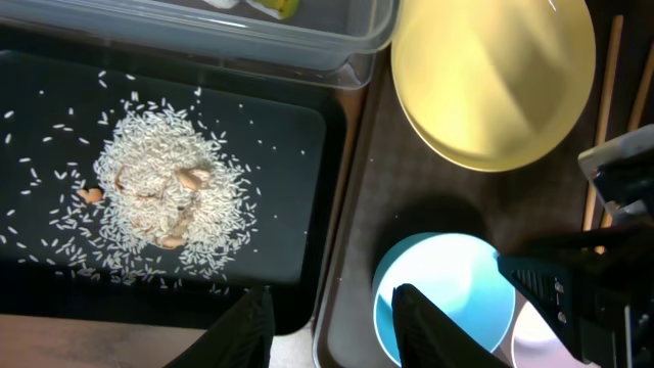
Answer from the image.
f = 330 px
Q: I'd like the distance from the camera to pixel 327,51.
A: ~18.6 cm
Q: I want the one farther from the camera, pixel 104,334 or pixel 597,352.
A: pixel 104,334
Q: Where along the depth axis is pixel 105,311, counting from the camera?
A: ~25.5 cm
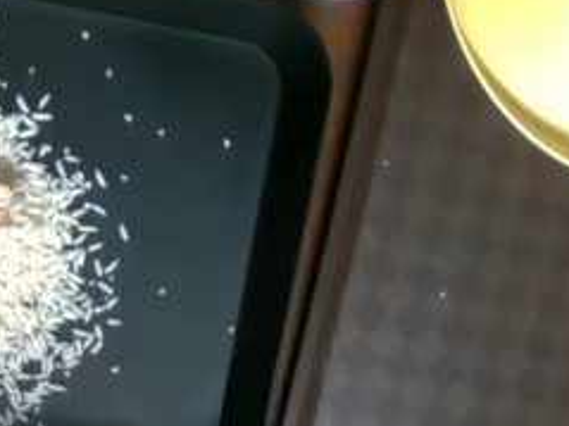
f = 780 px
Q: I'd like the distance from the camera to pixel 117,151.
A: ~27.2 cm
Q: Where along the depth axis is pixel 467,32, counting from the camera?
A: ~28.3 cm
